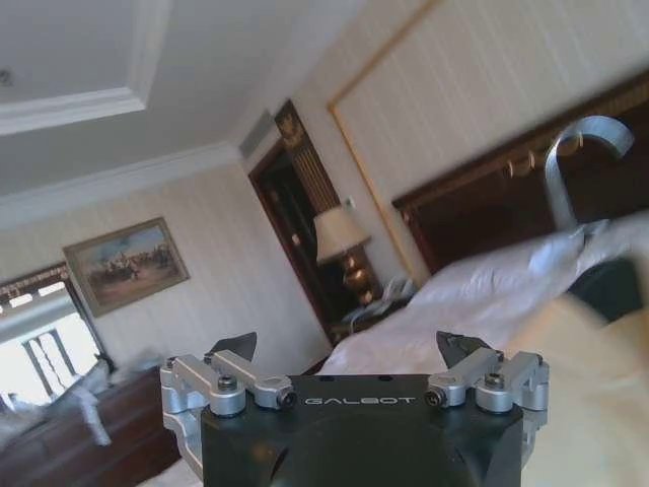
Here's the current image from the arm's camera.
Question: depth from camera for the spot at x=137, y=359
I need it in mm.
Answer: 2863 mm.

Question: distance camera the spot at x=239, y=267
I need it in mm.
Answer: 3845 mm.

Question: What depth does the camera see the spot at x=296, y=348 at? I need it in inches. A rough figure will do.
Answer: 154 in.

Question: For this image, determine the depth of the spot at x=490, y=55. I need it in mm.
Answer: 1865 mm.

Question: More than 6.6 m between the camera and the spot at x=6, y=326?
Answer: No.

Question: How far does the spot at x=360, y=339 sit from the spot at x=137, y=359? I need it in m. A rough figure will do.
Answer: 1.89 m.

